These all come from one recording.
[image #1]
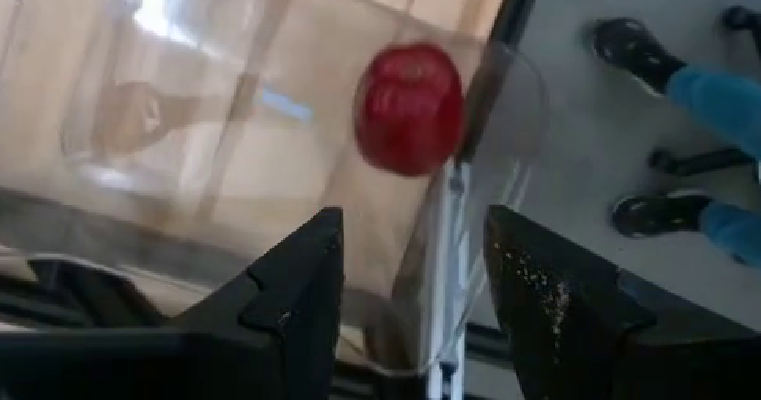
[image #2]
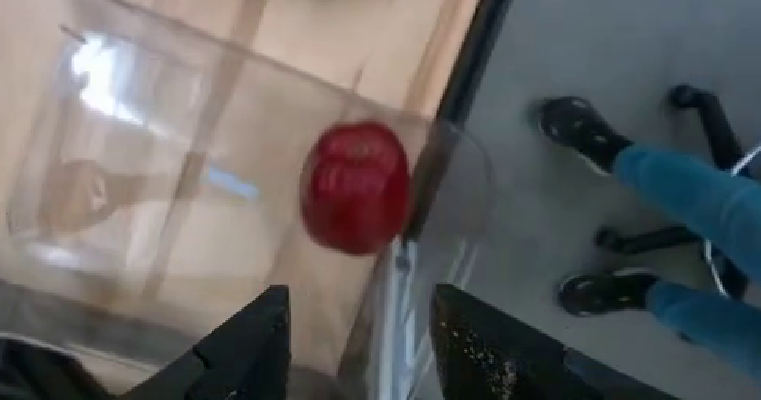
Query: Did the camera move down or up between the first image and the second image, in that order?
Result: up
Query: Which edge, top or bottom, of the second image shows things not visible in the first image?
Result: top
